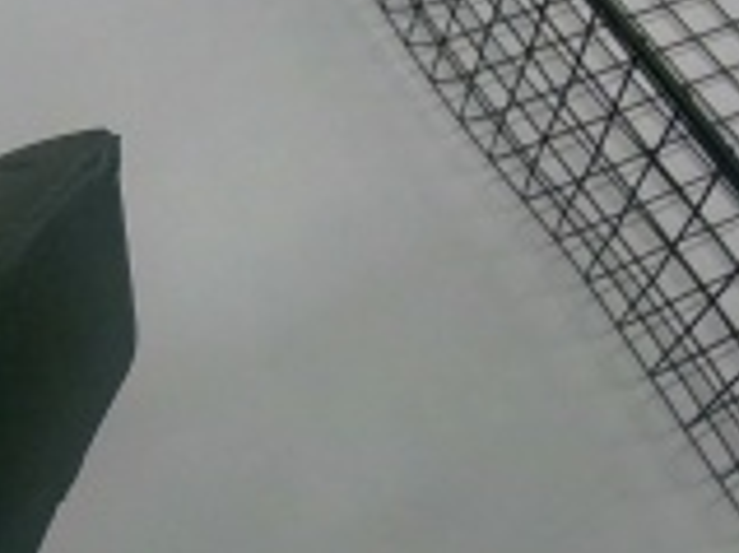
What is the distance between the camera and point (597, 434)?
0.22 meters
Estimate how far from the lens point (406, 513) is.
0.21 meters
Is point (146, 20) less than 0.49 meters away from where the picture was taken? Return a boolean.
True
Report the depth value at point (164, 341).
0.23 meters
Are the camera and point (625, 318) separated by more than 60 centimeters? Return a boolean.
False
